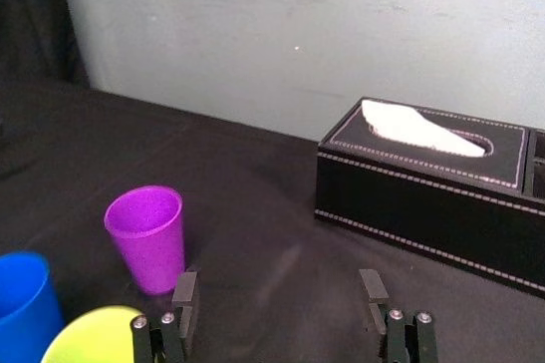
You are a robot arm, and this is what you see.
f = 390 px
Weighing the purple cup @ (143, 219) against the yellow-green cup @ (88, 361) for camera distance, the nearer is the yellow-green cup.
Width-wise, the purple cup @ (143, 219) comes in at 5.6 centimeters.
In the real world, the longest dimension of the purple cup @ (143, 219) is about 9.4 centimeters.
